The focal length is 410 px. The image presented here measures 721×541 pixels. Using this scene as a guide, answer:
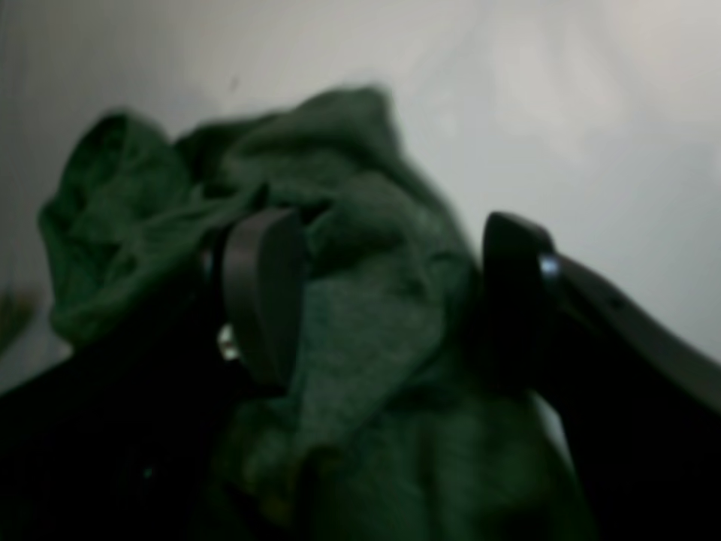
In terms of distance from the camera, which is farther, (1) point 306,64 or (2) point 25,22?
(2) point 25,22

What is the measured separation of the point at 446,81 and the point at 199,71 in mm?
153

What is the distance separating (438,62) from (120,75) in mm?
235

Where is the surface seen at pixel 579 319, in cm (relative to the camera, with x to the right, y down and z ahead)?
(4.0, 0.9, 7.2)

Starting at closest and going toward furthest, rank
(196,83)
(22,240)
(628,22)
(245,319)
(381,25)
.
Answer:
(245,319)
(628,22)
(381,25)
(196,83)
(22,240)

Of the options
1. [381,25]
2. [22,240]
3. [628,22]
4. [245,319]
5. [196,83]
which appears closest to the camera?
[245,319]

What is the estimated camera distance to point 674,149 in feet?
0.36

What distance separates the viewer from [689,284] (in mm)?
106

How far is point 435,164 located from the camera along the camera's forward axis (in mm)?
150

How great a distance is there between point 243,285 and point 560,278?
2.44 inches

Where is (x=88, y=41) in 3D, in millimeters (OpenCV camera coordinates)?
(-198, -168, 317)

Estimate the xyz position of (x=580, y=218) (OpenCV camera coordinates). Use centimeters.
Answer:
(6.8, -1.6, 12.2)

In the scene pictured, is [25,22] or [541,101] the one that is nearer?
[541,101]

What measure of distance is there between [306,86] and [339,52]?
2.1 centimetres

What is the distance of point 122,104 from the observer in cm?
28.2

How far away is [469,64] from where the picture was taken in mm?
146

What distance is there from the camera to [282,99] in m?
0.20

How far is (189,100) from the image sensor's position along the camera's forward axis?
0.24 meters

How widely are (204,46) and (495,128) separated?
0.591 feet

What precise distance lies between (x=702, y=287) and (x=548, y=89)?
0.08m

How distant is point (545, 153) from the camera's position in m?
0.13

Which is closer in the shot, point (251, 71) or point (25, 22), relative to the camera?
point (251, 71)

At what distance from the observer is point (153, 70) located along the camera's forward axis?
0.26 m
